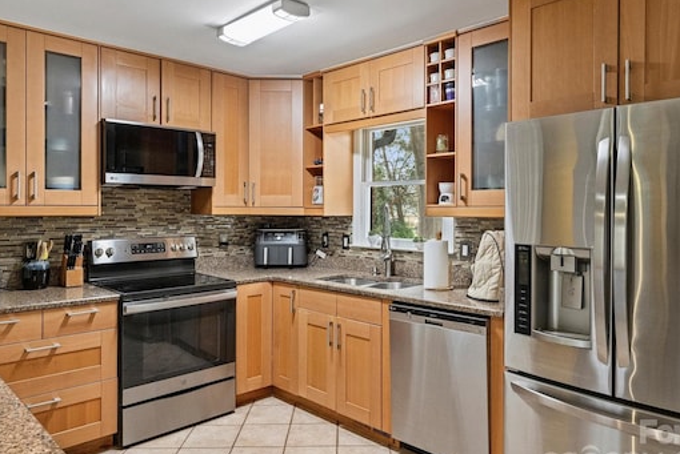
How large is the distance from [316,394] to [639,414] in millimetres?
1936

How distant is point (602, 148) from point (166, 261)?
9.35 ft

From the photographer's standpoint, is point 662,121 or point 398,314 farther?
point 398,314

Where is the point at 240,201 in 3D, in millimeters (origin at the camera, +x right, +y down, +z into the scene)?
(-726, -187, 3724)

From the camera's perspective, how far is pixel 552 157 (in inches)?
77.0

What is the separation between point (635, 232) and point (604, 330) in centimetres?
37

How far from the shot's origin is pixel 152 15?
102 inches

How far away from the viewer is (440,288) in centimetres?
280

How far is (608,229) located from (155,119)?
274 cm

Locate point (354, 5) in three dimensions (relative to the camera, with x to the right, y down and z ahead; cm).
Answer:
(7, -108, 243)

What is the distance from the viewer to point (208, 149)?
138 inches

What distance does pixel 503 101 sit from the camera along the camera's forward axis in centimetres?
257

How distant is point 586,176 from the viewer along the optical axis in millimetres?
1852

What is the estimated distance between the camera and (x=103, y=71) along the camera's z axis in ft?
10.1

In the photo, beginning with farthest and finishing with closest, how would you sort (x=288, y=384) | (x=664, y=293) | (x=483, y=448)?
(x=288, y=384), (x=483, y=448), (x=664, y=293)

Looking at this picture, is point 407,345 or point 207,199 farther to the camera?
point 207,199

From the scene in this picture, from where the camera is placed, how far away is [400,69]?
306 cm

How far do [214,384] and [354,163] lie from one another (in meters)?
1.83

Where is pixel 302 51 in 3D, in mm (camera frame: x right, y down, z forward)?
(-236, -1095, 3130)

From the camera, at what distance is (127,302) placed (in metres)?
2.83

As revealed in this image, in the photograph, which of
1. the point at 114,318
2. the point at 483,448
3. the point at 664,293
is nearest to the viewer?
the point at 664,293

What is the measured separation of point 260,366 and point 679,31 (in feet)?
9.71

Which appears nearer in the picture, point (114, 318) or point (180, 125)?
point (114, 318)
